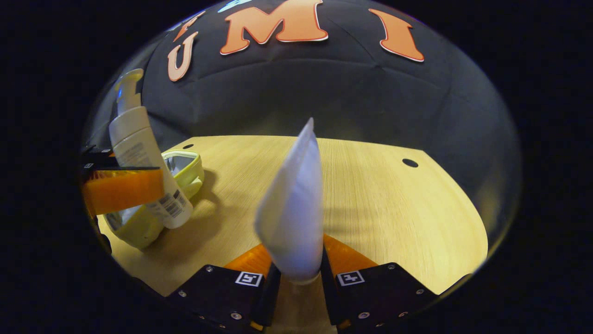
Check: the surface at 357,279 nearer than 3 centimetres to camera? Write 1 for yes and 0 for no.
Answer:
0
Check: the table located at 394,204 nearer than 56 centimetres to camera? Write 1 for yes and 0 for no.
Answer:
1
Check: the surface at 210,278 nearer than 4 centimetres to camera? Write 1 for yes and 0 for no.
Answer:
0
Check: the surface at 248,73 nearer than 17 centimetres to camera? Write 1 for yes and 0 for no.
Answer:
0
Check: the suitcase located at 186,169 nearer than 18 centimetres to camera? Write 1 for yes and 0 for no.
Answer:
0
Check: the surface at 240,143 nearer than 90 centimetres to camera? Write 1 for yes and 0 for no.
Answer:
1
